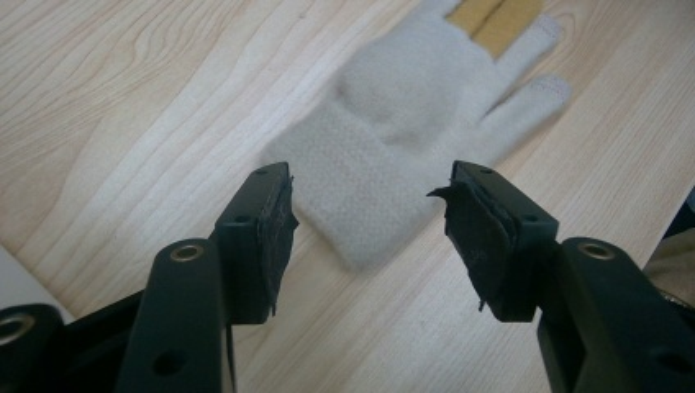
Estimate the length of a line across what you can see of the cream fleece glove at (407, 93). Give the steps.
Actual size ≈ 7.6 cm
Opposite edges: (366, 46), (465, 159)
Apparent size = √((465 − 366)² + (159 − 46)²) = 150 px
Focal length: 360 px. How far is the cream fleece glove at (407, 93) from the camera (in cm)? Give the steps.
Depth = focal length × actual size ÷ apparent size = 360 × 7.6 ÷ 150 = 18.2 cm
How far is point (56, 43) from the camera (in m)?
0.19
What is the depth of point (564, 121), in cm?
20.6
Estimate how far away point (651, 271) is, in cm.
21.1
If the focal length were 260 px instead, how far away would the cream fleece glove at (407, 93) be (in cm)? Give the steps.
Depth = focal length × actual size ÷ apparent size = 260 × 7.6 ÷ 150 = 13.2 cm
